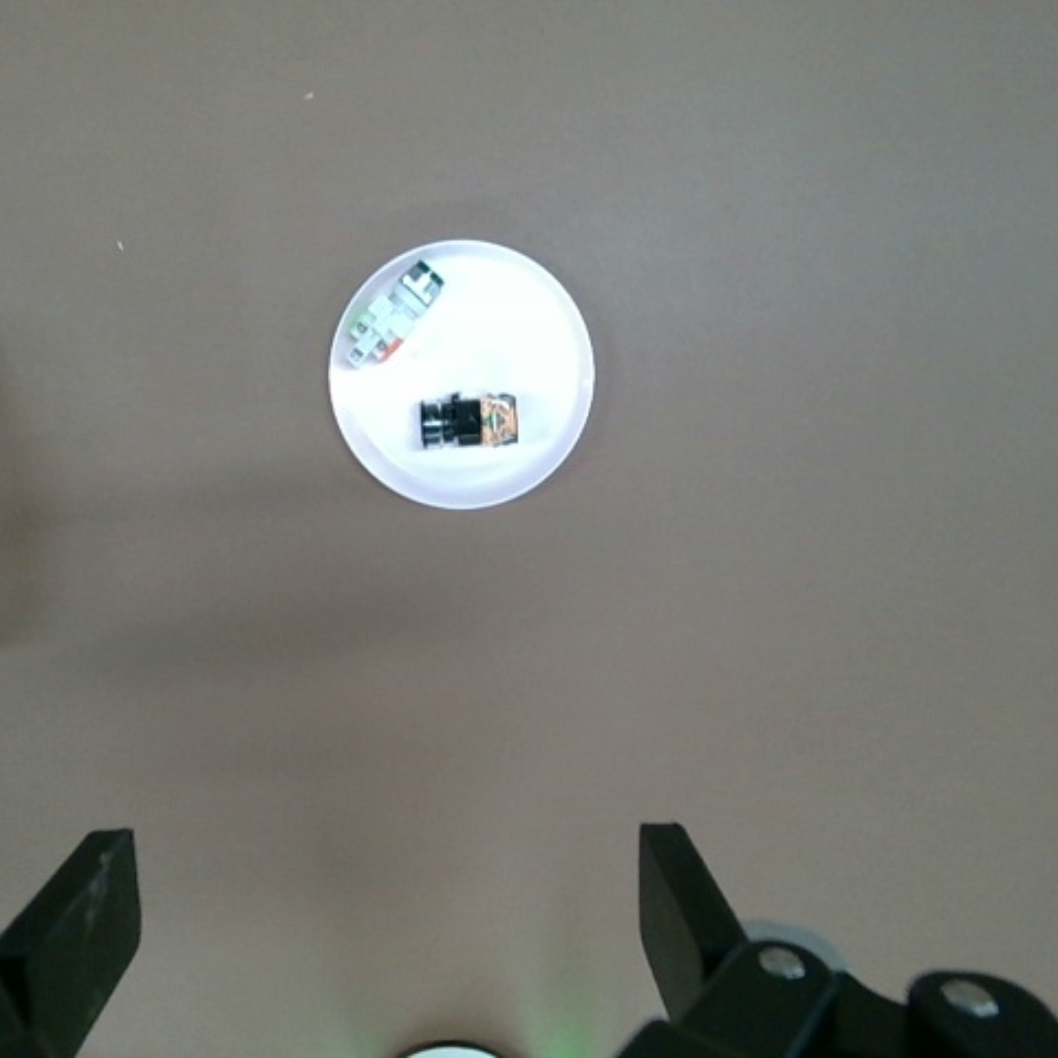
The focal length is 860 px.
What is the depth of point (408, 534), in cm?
63.5
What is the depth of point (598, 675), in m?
0.653
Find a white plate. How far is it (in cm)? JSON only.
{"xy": [505, 329], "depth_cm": 59.6}
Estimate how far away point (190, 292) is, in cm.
60.5
